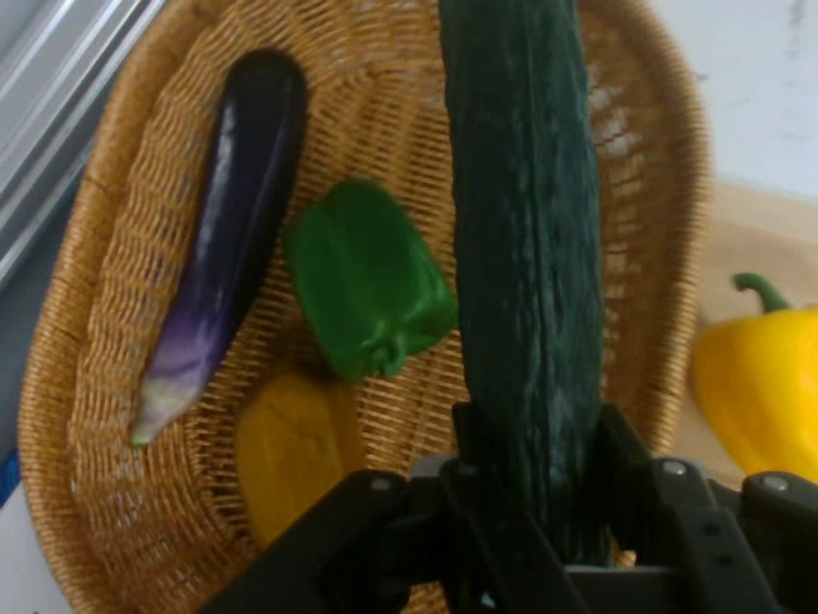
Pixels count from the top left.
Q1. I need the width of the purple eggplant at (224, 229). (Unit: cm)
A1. 3.5 cm

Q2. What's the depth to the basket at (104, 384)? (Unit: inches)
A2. 14.1 in

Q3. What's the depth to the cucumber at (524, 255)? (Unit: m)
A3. 0.151 m

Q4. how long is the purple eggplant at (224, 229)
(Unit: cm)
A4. 18.5 cm

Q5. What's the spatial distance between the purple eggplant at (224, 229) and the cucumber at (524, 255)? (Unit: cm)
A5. 24.3 cm

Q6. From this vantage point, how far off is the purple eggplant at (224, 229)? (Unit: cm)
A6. 36.6 cm

